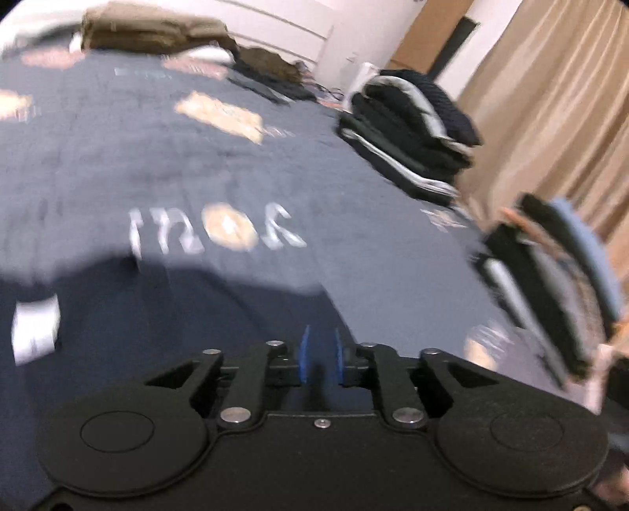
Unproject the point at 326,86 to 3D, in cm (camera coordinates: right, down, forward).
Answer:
(1.9, -109.0, 163.8)

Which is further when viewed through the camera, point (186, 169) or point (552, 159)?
point (552, 159)

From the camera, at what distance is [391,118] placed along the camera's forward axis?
27.61 inches

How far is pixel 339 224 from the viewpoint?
380mm

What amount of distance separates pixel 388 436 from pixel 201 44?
130.7 cm

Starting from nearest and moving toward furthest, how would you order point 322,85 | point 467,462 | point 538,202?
point 467,462
point 538,202
point 322,85

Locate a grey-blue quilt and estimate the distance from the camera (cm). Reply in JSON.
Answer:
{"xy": [197, 138], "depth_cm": 39.1}

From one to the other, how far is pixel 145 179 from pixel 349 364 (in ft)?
0.94

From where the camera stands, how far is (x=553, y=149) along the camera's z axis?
101.0 centimetres

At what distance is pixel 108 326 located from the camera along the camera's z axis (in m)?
0.14

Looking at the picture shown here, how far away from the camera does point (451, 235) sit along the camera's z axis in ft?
1.88

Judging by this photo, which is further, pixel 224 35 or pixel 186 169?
pixel 224 35

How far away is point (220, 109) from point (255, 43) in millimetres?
978

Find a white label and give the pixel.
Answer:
(35, 330)

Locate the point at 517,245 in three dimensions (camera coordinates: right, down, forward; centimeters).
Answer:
(36.7, -2.5, 47.0)

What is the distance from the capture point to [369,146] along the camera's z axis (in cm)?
72.6

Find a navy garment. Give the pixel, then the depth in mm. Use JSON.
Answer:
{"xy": [165, 315], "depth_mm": 166}

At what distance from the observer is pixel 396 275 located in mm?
358

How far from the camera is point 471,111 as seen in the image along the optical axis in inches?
52.73

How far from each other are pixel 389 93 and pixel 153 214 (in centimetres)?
69.4
